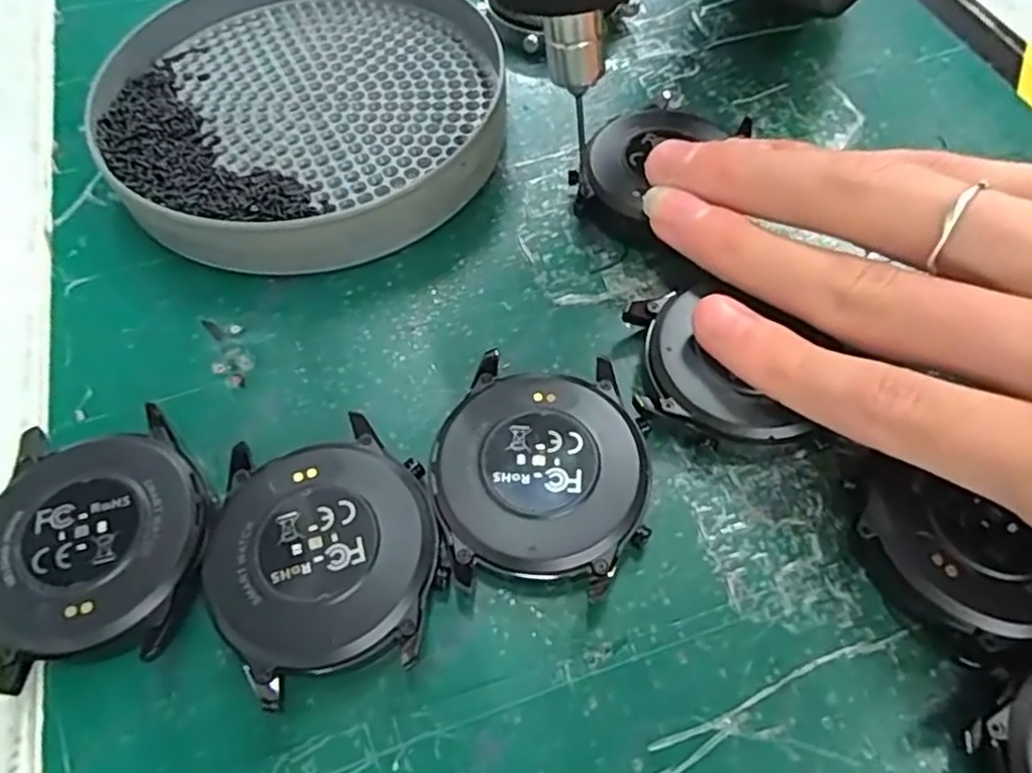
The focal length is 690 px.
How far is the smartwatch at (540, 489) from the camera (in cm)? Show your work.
Opposite edges: (598, 356), (598, 594)
True size ≈ 5.0 cm
Size in pixels = 594 - 356 = 238 px
Depth = focal length × true size / size in pixels = 690 × 5.0 / 238 = 14.5 cm
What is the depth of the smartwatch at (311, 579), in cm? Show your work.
Opposite edges: (348, 413), (416, 657)
True size ≈ 5.1 cm
Size in pixels = √((416 - 348)² + (657 - 413)²) = 253 px
Depth = focal length × true size / size in pixels = 690 × 5.1 / 253 = 13.9 cm
